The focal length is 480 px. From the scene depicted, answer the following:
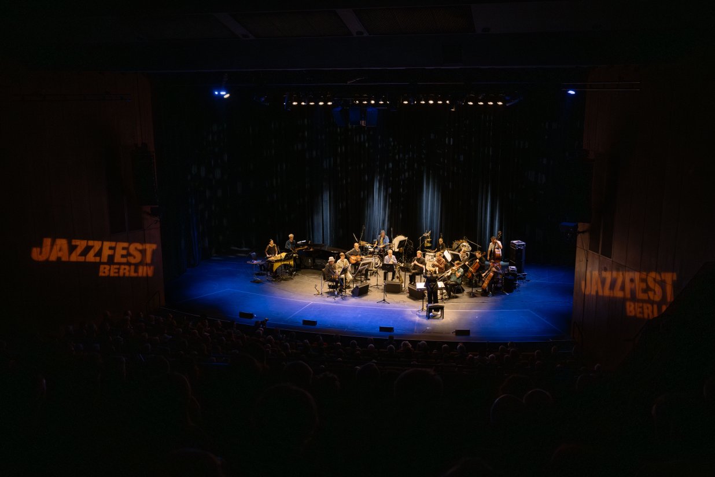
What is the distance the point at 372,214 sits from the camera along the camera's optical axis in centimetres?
1973

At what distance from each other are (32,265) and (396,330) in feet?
25.3

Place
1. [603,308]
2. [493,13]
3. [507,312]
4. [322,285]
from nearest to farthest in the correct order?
[493,13]
[603,308]
[507,312]
[322,285]

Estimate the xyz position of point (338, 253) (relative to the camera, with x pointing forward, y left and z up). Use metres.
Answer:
(16.91, 0.68, -0.54)

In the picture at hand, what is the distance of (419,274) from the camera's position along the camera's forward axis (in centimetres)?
1431

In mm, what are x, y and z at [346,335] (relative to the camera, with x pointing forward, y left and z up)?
(10391, 244, -2096)

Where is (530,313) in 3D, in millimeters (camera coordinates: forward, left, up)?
(12180, -4379, -1900)

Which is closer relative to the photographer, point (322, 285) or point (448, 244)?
point (322, 285)

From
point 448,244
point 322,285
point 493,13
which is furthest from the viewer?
point 448,244

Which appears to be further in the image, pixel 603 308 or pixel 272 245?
pixel 272 245

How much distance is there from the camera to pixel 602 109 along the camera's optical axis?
32.6 ft

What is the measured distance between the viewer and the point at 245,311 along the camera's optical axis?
1227 centimetres

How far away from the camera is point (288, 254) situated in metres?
15.9

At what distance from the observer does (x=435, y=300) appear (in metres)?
12.5

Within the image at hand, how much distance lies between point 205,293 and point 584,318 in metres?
10.0

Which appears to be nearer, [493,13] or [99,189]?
[493,13]

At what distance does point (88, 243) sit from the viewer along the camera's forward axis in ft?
35.6

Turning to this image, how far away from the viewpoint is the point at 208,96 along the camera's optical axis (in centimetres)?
1759

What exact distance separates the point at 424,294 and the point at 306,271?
5.58 meters

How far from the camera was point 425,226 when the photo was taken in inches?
760

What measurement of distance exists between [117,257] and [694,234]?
11.7m

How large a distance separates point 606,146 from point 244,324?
8.73 meters

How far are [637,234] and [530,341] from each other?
10.0 ft
